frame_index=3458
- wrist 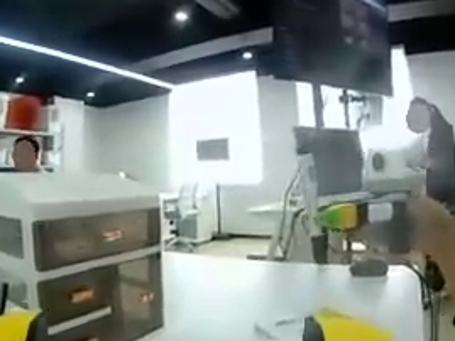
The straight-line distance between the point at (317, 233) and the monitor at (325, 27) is 0.81 m.
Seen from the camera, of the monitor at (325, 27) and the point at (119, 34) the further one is the point at (119, 34).
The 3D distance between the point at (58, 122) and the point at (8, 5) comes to 2.65 m.
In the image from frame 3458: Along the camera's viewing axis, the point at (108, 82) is 5.47 m out.
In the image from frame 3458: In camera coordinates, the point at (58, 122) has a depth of 5.41 m.
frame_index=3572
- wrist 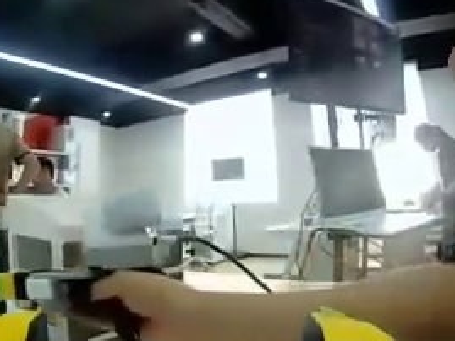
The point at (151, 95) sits 5.27 m from the camera.
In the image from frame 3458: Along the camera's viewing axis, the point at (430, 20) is 3.80 m out.
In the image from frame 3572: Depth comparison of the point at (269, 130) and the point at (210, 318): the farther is the point at (269, 130).
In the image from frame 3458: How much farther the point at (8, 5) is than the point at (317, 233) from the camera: 2.61 m.
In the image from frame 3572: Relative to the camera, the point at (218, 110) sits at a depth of 5.78 m.
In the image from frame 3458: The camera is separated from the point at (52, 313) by 0.35 m.
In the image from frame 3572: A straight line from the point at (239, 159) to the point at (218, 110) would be 0.90 m long.
